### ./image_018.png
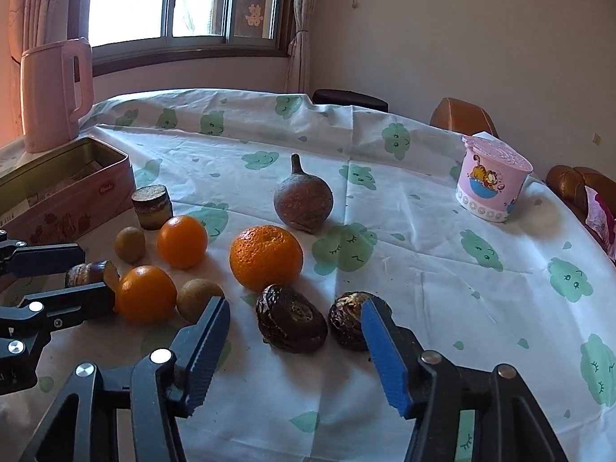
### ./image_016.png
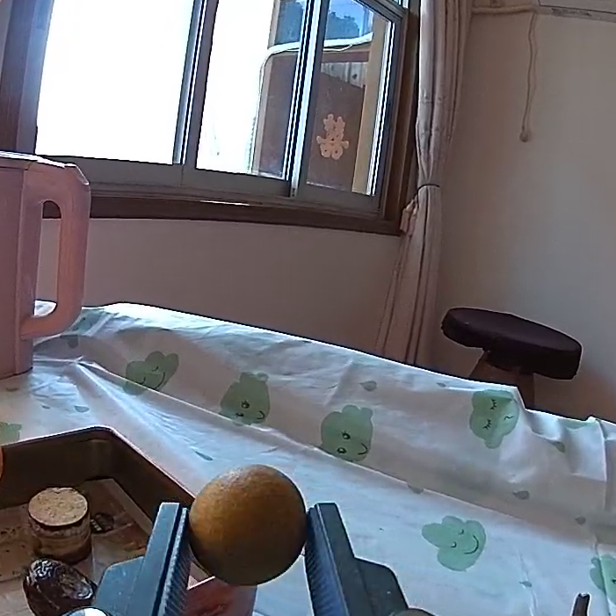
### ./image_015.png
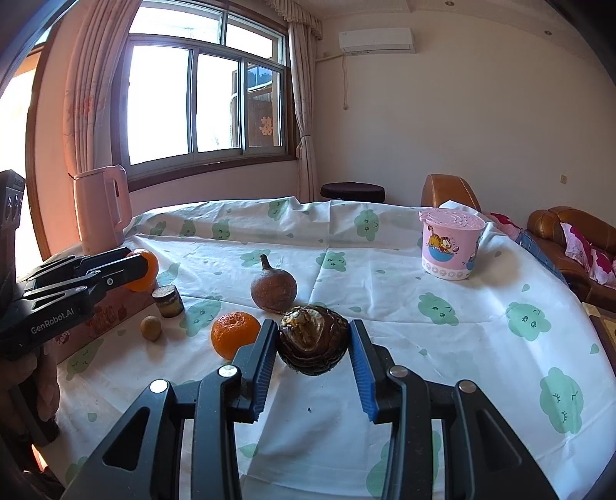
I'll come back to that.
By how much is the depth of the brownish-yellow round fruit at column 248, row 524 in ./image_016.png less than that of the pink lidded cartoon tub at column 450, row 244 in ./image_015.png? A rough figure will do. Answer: 166 millimeters
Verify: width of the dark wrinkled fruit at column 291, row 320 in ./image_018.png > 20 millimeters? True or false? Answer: True
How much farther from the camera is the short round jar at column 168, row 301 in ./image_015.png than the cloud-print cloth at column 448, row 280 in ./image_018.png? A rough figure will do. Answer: 33 millimeters
